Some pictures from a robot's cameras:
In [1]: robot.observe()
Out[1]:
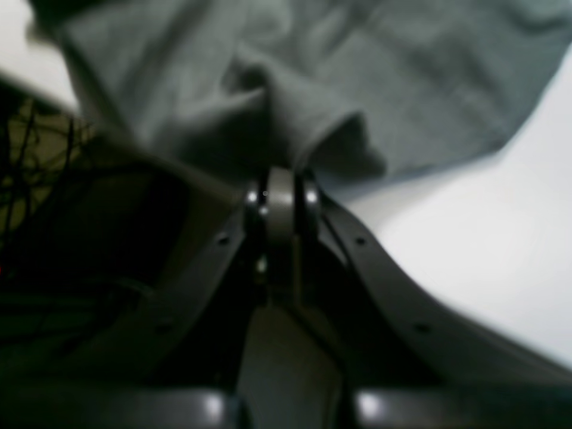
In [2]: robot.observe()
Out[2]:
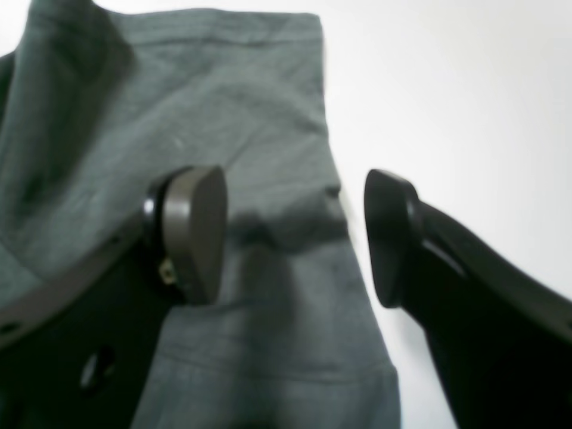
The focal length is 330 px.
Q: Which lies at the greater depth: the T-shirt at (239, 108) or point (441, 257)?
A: the T-shirt at (239, 108)
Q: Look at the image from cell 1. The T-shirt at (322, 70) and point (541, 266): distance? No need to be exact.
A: 0.17m
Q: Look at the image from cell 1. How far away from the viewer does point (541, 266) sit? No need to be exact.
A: 0.19m
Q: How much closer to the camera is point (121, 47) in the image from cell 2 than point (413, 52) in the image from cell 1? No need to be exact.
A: 0.03m
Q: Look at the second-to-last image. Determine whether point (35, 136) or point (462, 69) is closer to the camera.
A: point (462, 69)
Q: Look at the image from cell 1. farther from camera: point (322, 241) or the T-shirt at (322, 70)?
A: the T-shirt at (322, 70)
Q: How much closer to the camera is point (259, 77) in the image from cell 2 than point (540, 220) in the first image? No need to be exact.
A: 0.04m
